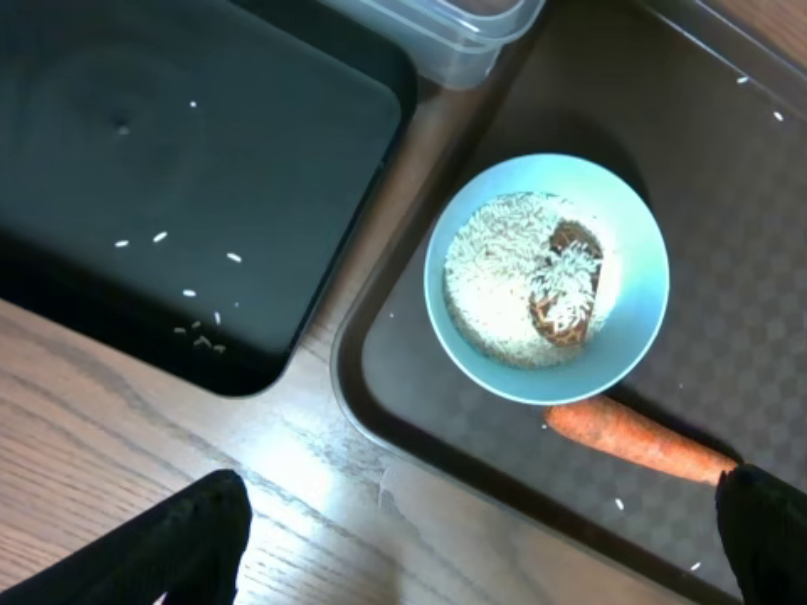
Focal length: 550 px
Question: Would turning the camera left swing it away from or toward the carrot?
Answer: Away from.

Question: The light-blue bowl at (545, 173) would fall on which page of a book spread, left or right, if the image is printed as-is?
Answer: Right.

